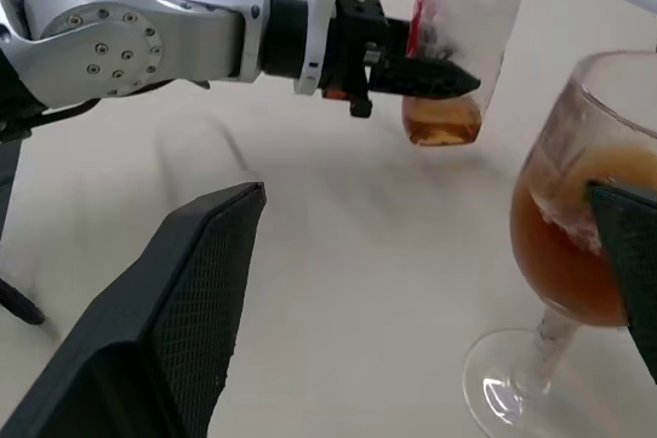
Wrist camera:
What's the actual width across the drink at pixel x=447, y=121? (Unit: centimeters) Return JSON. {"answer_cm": 5.9}
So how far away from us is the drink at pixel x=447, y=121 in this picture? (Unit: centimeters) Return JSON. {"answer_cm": 36.0}
